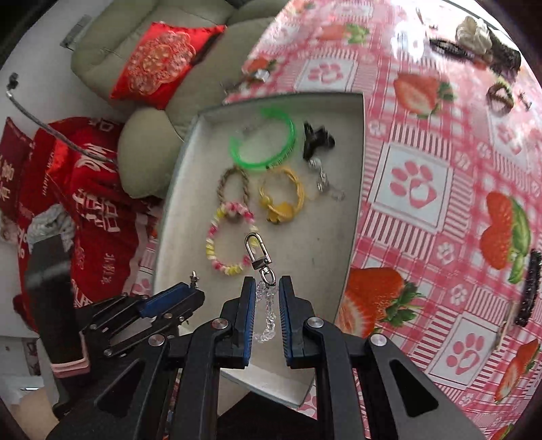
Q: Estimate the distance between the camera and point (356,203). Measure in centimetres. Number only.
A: 17.1
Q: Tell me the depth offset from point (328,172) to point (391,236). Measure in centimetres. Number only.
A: -2.8
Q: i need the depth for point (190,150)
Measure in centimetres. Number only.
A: 24.8
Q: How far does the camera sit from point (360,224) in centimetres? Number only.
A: 17.2
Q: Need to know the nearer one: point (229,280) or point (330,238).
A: point (330,238)
